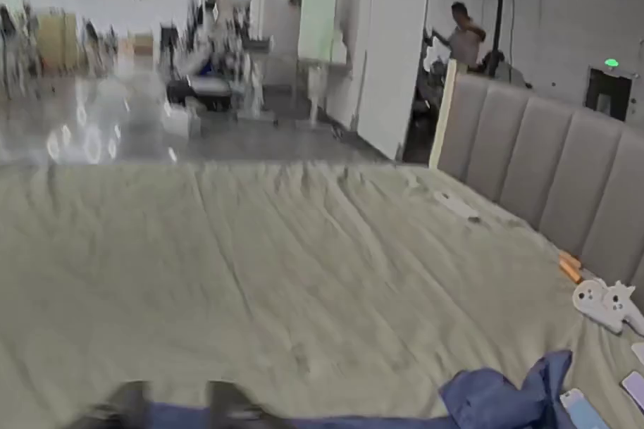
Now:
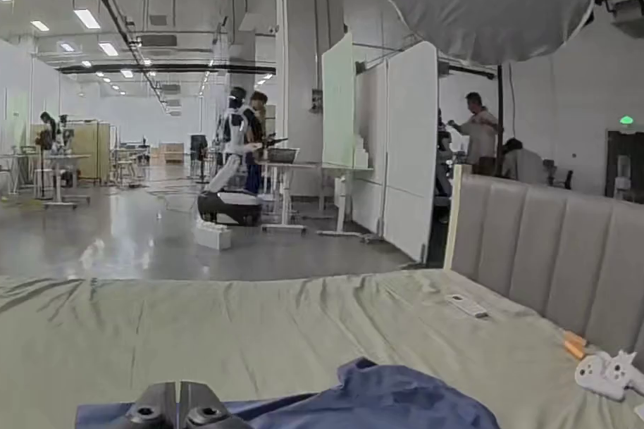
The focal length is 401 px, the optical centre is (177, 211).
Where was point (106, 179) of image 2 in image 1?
[72, 68]
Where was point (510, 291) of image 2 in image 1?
[501, 199]
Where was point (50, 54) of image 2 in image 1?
out of view
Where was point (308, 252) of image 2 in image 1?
[280, 143]
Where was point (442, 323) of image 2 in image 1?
[434, 223]
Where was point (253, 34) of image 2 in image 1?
out of view
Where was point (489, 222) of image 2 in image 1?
[483, 125]
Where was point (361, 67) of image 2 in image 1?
out of view
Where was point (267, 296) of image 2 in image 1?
[243, 181]
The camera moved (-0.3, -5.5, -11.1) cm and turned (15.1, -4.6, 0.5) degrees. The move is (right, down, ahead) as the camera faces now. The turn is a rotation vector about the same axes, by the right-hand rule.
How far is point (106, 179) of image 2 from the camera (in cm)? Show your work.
Same point in image 1: (72, 68)
Lens distortion: too large to triangulate
Estimated depth ≈ 748.6 cm
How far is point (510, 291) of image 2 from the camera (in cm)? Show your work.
Same point in image 1: (501, 199)
Lens distortion: too large to triangulate
Estimated depth ≈ 91.1 cm
